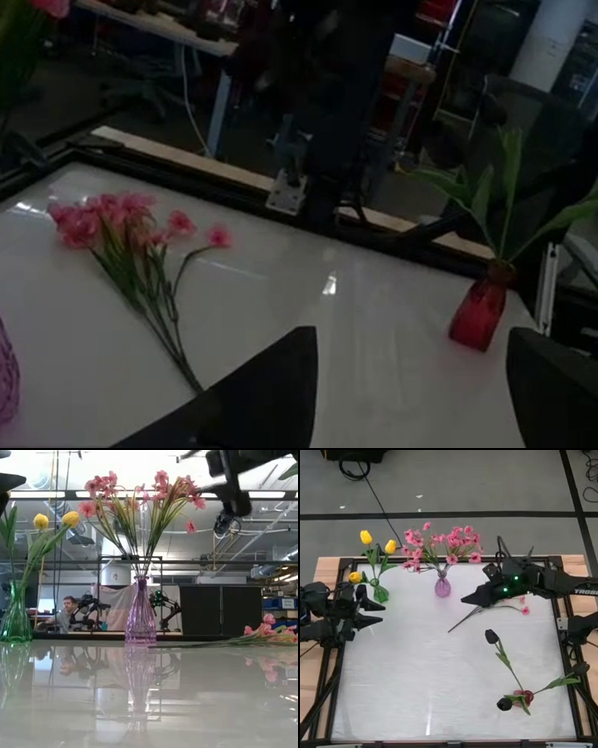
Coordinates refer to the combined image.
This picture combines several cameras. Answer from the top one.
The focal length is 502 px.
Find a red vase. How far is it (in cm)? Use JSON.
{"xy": [478, 312], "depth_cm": 62.0}
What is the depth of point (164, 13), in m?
2.753
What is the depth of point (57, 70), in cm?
350.9
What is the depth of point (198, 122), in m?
3.252
